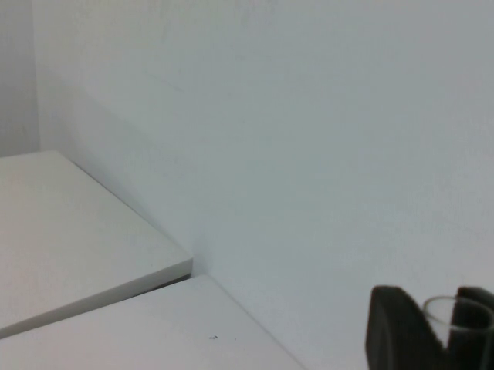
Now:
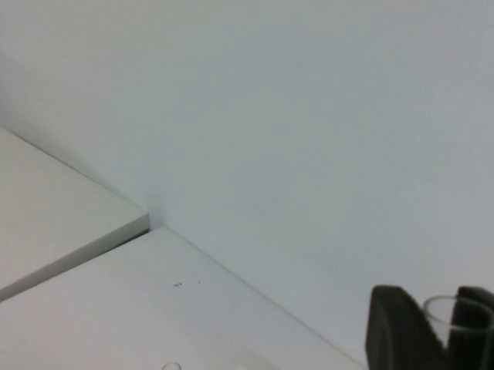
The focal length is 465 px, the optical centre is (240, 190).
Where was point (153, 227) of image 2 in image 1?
[196, 273]
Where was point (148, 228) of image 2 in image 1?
[190, 273]
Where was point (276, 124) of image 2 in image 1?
[340, 190]
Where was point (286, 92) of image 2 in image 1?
[355, 159]
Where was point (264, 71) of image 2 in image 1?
[335, 137]
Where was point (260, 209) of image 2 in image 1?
[310, 272]
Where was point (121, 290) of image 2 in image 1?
[157, 334]
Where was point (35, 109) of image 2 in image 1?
[100, 143]
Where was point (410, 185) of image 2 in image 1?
[479, 273]
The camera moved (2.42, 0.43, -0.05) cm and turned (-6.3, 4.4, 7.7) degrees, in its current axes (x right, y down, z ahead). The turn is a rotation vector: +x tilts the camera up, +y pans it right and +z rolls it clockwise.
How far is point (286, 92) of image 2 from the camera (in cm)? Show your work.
Same point in image 1: (355, 159)
Lens distortion: small
Without the rotation = (355, 159) rotated by (6.3, -4.4, -7.7) degrees = (311, 95)
Parallax in x = 311 − 286 = 25 px
Pixels from centre = 311 − 240 = 71 px
Depth = (focal length × move right − pixels from centre × move ahead) / parallax = (465 × 2.42 − 71 × (-0.05)) / 25 = (1125.3 − (-3.55)) / 25 = 1128.85 / 25 = 45.2 cm
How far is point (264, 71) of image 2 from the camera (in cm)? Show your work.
Same point in image 1: (335, 137)
Lens distortion: small
Without the rotation = (335, 137) rotated by (6.3, -4.4, -7.7) degrees = (288, 75)
Parallax in x = 288 − 264 = 24 px
Pixels from centre = 288 − 240 = 48 px
Depth = (focal length × move right − pixels from centre × move ahead) / parallax = (465 × 2.42 − 48 × (-0.05)) / 24 = (1125.3 − (-2.4)) / 24 = 1127.7 / 24 = 47.0 cm
